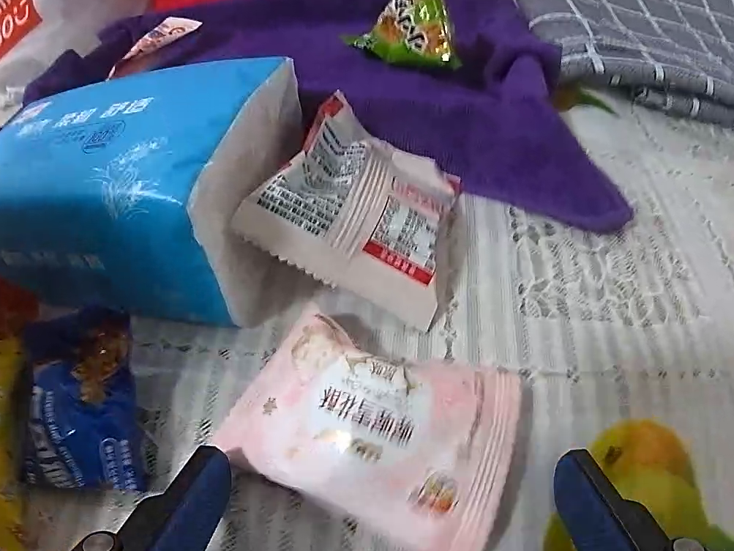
1. If a crop mistakenly cut the dark blue packet seen at (83, 439) out of the photo, which half was kept, right or left?
right
2. If I pad the canvas so the grey checked cloth seen at (681, 26) ends up centred, which side needs the extra padding, right or left?
right
